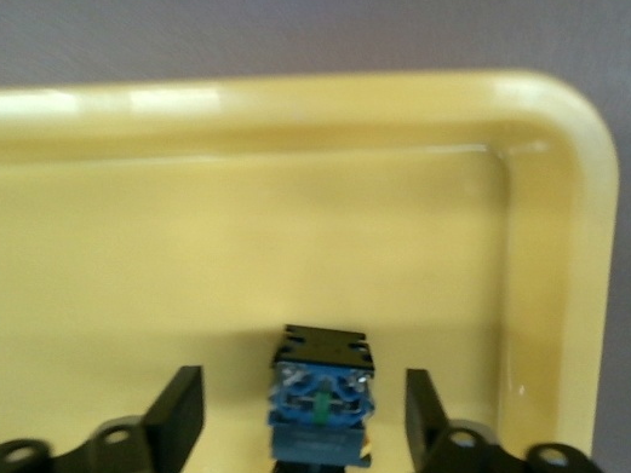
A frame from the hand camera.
**Question:** How far is the yellow-capped button at pixel (320, 404) from me, looking through this camera? Reply in plain English.
**Answer:** Depth: 16.4 cm.

**Question:** In terms of distance from the camera, does the surface at (486, 358) exceed the surface at (430, 24)?
**Answer:** yes

**Question:** Is the distance from the camera to the surface at (517, 349) smaller than the distance from the camera to the surface at (149, 428)?
**Answer:** no

**Question:** Let me know the depth of the surface at (411, 93). Reply in plain English.
**Answer:** 14.1 cm or so.

**Question:** If I'm looking through this camera, how far away is the surface at (277, 214)? Reply in plain English.
**Answer:** 17.7 cm from the camera.

**Question:** How far back from the lens is the surface at (0, 421)? Reply in plain English.
**Answer:** That's 19.8 cm.

**Question:** Please give distance of the surface at (430, 24) from the yellow-capped button at pixel (320, 404). Reply in plain English.
**Answer:** About 13.8 cm, straight-line.

